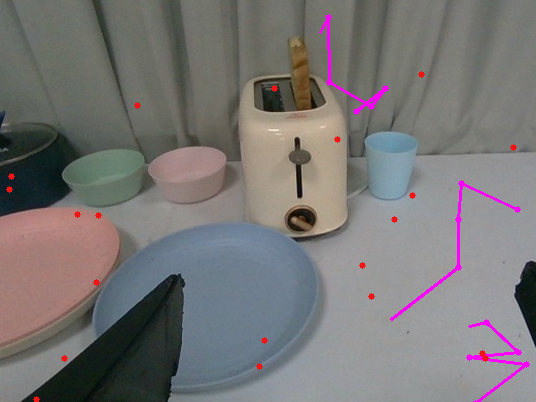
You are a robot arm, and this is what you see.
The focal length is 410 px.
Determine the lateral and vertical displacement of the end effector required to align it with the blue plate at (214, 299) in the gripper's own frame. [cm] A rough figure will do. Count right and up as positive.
-10, -26

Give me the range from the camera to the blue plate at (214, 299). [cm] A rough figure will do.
45

